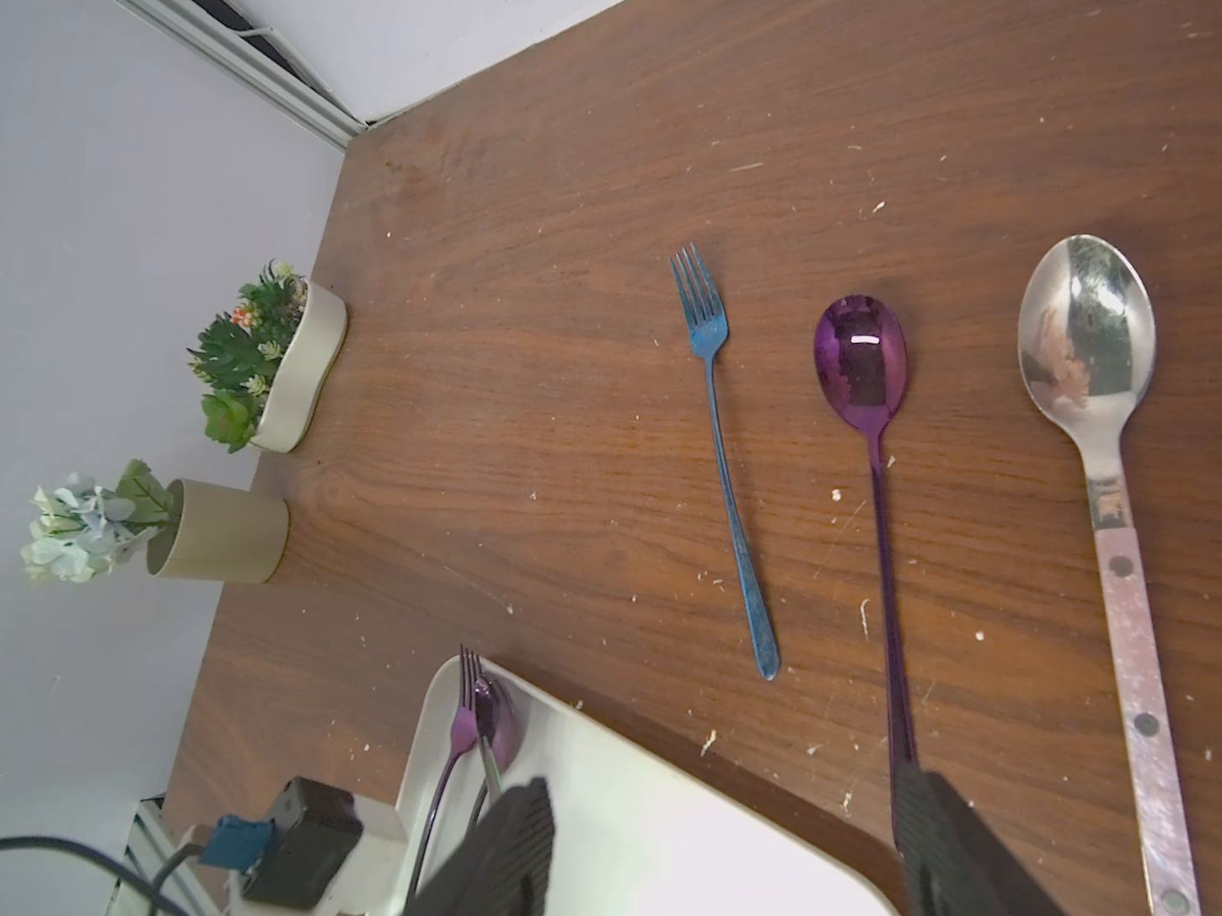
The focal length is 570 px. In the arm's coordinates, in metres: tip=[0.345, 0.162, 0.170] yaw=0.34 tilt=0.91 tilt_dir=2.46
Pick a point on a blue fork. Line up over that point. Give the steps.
Blue fork: at (725, 477)
Spot straight below the gripper: (916, 732)
Offset right in the picture: about -0.078 m
Offset up in the picture: about 0.104 m
Picture right, in the arm's axes = (cos(yaw), sin(yaw)) = (cos(0.34), sin(0.34)) = (0.943, 0.333)
Picture up, in the arm's axes = (-sin(yaw), cos(yaw)) = (-0.333, 0.943)
Move = offset right * picture right + offset up * picture up = -0.078 * (0.943, 0.333) + 0.104 * (-0.333, 0.943) = (-0.108, 0.072) m
New position = tip + move = (0.345, 0.162) + (-0.108, 0.072) = (0.237, 0.234) m
Distance to move = sqrt((-0.108)^2 + 0.072^2) = 0.130 m
Lined up already (within 0.02 m)? 0.130 >= 0.02, so no
